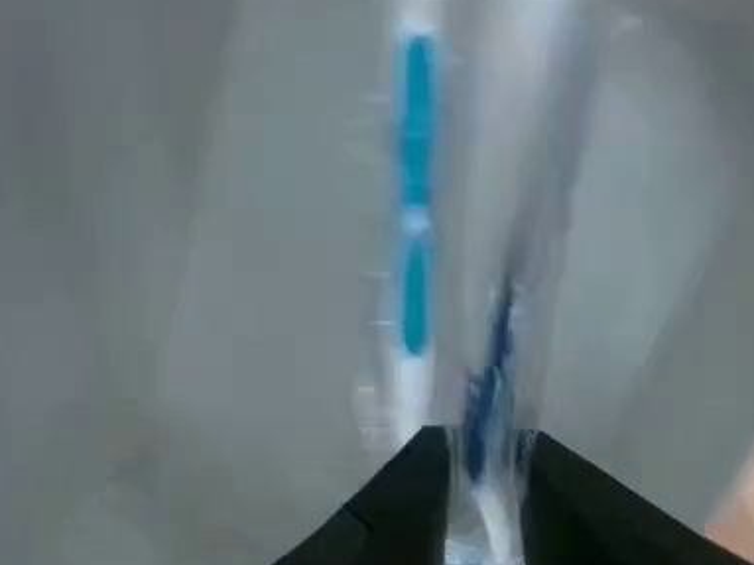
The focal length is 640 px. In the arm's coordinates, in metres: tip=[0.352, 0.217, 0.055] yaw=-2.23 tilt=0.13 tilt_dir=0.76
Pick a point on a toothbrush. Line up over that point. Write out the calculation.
Toothbrush: pixel (410, 172)
Spot straight below the gripper: (494, 336)
Error right in the picture ≈ -0.022 m
Error up in the picture ≈ 0.041 m
Picture right, in the arm's axes = (cos(yaw), sin(yaw)) = (cos(-2.23), sin(-2.23)) = (-0.612, -0.790)
Picture up, in the arm's axes = (-sin(yaw), cos(yaw)) = (0.790, -0.612)
Move = error right × picture right + error up × picture up = -0.022 × (-0.612, -0.790) + 0.041 × (0.790, -0.612) = (0.046, -0.008) m
New position = tip + move = (0.352, 0.217) + (0.046, -0.008) = (0.398, 0.209) m
Distance to move = √(0.046² + (-0.008)²) = 0.047 m
Lined up before moving (within 0.02 m)? 0.047 ≥ 0.02, so no
